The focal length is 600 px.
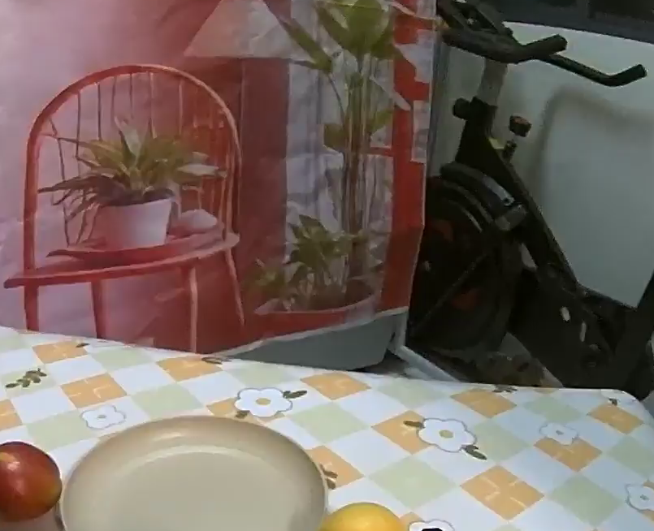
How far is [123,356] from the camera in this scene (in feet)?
2.147

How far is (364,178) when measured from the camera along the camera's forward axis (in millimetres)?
1364

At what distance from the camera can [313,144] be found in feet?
4.135

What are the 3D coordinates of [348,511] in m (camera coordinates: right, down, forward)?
(0.018, 0.158, 0.374)

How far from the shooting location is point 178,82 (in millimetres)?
1042

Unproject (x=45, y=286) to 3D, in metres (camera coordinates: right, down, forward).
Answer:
(-0.493, 0.024, 0.994)

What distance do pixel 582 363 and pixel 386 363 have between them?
55.5 cm

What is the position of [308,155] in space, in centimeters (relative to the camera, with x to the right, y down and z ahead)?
(-3.4, -23.1, 126.1)

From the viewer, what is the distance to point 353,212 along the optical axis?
4.521ft

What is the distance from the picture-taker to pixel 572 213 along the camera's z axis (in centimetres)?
156.0

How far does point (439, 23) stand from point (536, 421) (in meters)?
1.100

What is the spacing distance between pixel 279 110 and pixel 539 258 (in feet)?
2.189

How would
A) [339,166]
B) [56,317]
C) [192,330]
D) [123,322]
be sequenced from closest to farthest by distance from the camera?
[56,317] < [123,322] < [192,330] < [339,166]

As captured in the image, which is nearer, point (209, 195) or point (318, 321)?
point (209, 195)

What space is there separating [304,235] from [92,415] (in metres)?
0.826

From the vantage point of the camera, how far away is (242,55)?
1102 millimetres

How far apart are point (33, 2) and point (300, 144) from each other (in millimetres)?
598

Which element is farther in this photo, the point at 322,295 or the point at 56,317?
the point at 322,295

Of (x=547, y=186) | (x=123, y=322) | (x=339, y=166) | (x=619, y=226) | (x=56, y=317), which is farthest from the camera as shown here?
(x=547, y=186)

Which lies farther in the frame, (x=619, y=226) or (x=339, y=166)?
(x=619, y=226)

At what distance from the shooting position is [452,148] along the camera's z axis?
1.574 metres

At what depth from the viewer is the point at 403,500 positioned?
0.461 metres

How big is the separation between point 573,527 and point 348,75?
103.5 cm
